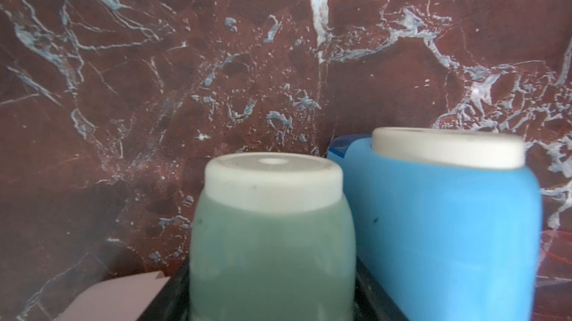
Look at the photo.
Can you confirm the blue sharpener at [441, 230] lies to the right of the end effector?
Yep.

